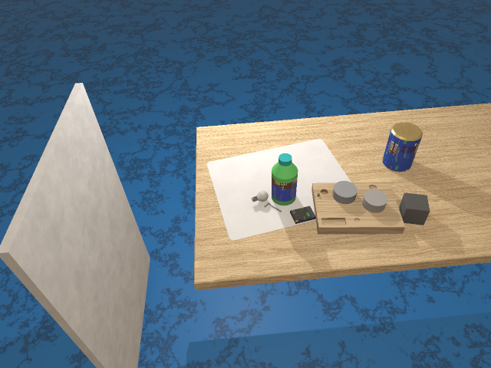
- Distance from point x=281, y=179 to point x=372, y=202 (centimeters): 20.9
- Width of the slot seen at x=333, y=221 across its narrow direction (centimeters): 2.0
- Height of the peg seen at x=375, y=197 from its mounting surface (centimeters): 2.3
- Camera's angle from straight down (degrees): 45
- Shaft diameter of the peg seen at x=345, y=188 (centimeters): 5.4
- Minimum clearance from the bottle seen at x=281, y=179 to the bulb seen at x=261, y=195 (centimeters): 0.9
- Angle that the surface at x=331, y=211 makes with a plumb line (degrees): 90
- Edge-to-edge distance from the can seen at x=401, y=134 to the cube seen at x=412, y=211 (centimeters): 12.0
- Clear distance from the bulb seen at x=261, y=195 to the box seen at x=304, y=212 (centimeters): 6.4
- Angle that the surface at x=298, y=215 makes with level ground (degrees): 1
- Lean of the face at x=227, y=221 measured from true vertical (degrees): 89
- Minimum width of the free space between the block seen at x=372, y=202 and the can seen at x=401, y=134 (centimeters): 6.9
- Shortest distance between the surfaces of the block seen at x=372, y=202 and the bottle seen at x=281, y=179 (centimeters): 4.1
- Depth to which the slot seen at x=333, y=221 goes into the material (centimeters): 0.6
